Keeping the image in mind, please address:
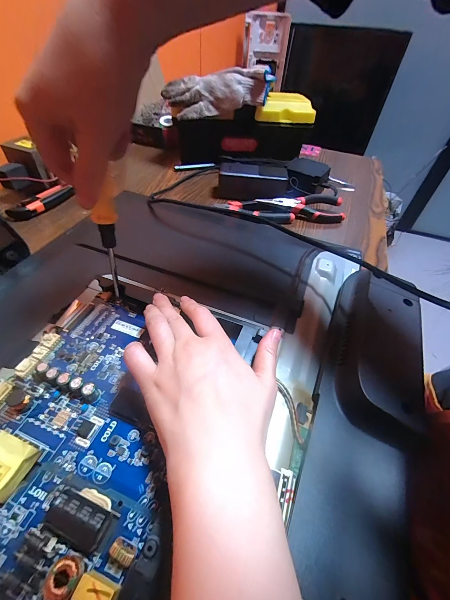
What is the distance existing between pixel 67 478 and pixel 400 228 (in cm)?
192.8

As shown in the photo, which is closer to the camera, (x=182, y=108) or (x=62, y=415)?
(x=62, y=415)

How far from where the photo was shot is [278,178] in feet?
1.577

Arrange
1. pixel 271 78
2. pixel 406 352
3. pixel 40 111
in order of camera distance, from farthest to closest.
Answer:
pixel 271 78 > pixel 406 352 > pixel 40 111

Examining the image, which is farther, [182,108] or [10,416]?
[182,108]

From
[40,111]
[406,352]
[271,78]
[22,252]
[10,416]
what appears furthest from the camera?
[271,78]

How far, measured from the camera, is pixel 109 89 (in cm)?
15.1

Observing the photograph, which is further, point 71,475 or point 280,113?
point 280,113

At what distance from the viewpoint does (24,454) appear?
0.538ft

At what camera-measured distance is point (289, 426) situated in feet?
0.699

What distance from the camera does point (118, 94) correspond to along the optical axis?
154mm

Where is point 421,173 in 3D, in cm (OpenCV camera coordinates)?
(94.9, -60.9, 128.9)

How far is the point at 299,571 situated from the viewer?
15.7 cm

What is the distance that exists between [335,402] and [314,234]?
0.324 meters

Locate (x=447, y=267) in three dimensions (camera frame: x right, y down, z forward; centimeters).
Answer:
(118.5, -17.1, 142.6)

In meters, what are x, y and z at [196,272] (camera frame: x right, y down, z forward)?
(-0.034, -0.033, 0.320)

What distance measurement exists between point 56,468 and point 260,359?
0.152 metres

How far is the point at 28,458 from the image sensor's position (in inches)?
6.49

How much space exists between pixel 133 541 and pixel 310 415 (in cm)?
14.8

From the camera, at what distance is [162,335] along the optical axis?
18.9 centimetres

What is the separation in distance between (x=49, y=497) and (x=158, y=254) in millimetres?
248

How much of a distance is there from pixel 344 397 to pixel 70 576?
21.2 centimetres

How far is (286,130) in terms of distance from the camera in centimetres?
55.4
